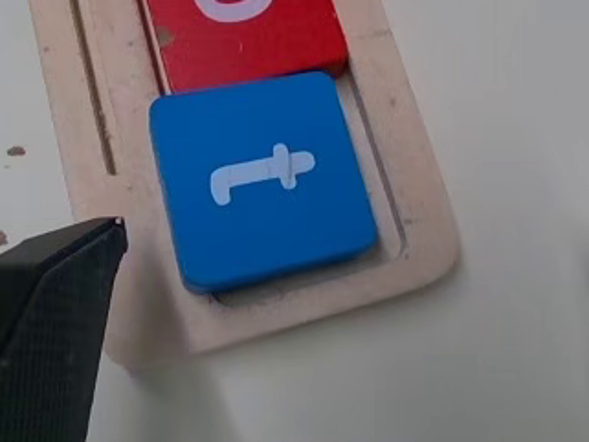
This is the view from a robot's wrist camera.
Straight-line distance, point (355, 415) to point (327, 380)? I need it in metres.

0.007

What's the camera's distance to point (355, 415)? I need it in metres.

0.121

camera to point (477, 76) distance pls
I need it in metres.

0.134

